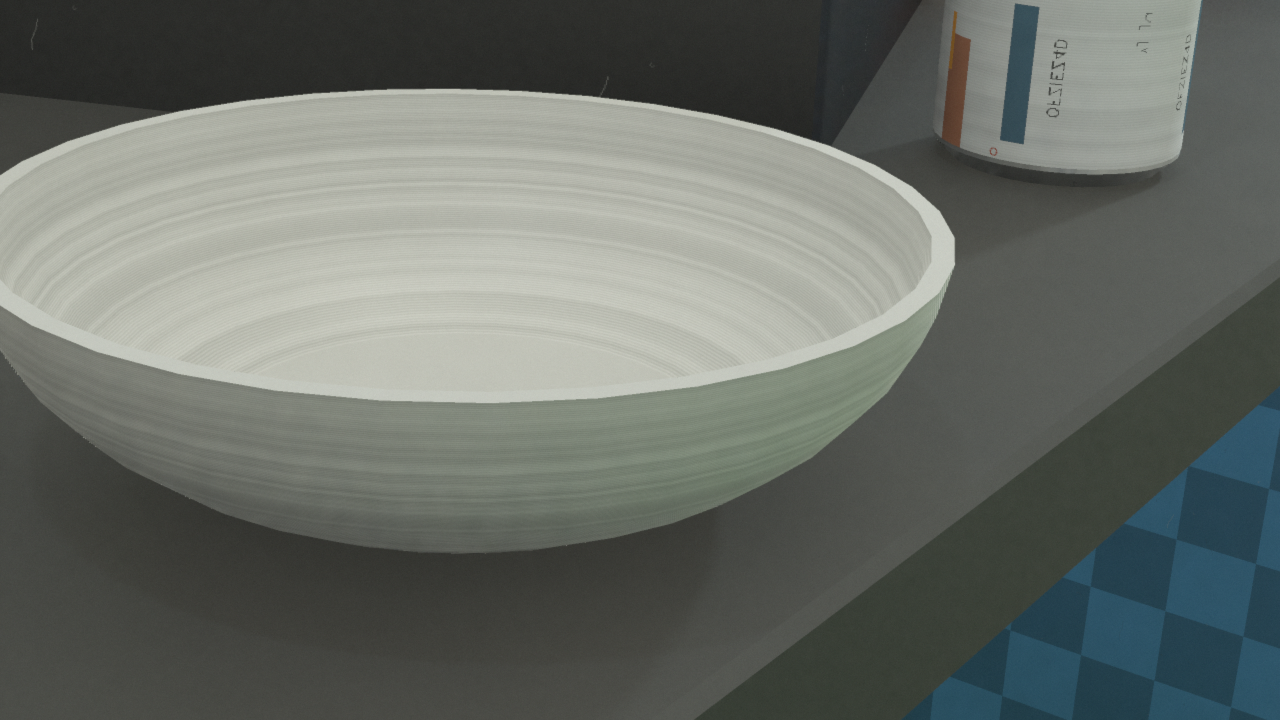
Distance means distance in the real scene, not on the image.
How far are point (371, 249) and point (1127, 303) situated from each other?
132mm

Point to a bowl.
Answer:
(461, 299)

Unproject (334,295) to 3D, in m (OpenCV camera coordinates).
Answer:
(-0.048, -0.010, 0.312)

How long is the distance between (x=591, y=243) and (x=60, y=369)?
11.5 cm

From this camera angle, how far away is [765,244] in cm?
30.7

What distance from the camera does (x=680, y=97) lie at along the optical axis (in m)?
0.411

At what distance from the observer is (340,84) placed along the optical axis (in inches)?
16.87

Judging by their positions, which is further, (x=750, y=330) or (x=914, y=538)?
(x=750, y=330)

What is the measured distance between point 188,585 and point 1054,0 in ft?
0.754

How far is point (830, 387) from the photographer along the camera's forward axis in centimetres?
22.8

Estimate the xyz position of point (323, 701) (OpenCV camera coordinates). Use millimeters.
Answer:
(-35, 37, 219)

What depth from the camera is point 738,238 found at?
31.1 centimetres

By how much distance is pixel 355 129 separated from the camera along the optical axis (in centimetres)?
32.2

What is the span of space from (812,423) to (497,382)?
7.5 cm

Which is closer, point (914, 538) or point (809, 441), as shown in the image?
point (809, 441)

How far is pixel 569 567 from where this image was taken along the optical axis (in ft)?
0.821

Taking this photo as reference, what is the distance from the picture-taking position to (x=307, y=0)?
423 mm

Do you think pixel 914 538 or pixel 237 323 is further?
pixel 237 323
